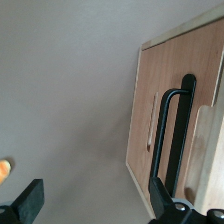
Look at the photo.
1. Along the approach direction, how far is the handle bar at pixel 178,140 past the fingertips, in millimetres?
In the gripper's forward direction, the gap from the tips to the handle bar at pixel 178,140 measures 84 millimetres.
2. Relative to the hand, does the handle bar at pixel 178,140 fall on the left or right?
Horizontally, the handle bar at pixel 178,140 is offset from the gripper to the right.
